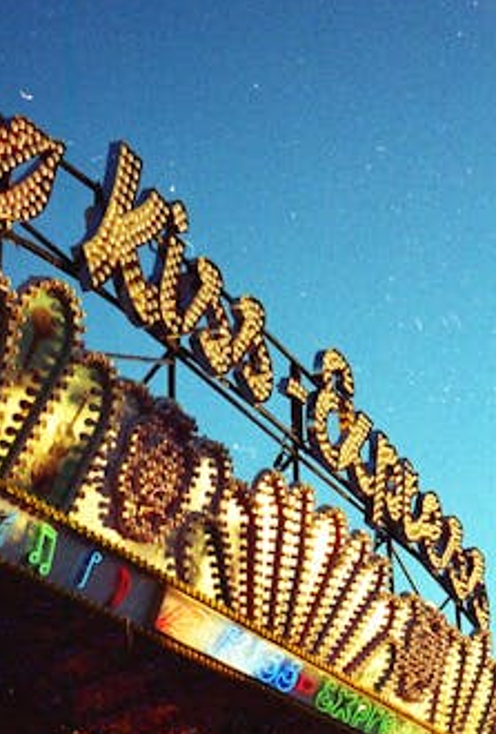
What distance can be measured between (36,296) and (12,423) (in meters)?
0.92

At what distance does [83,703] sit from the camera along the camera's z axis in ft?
38.5

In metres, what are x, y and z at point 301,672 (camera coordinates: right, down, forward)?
(0.49, 2.82, 12.88)

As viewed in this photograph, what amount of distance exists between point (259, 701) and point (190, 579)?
1.92 metres

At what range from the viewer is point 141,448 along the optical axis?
10717 mm

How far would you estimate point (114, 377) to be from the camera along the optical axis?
10.2 m

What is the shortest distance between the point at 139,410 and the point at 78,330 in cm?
117

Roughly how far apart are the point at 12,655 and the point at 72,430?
1.92 m

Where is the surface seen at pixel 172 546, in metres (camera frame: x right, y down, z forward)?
(-0.61, 1.44, 11.20)

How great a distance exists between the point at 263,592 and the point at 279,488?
100cm

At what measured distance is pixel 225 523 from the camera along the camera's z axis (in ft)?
39.2

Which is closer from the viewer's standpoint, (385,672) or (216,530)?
(216,530)

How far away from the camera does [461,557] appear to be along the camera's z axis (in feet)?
74.2

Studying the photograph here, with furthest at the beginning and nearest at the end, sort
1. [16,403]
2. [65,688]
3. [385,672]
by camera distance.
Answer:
[385,672] > [65,688] > [16,403]

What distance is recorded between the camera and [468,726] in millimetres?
17734

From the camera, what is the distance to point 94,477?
10.2m

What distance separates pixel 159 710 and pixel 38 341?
430 centimetres

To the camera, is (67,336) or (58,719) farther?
(58,719)

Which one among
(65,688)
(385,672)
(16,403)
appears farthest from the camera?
(385,672)

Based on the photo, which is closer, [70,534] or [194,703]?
[70,534]

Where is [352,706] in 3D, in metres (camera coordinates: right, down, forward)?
(1.05, 3.41, 14.05)

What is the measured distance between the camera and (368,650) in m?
14.6

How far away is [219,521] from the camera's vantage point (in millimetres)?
11845
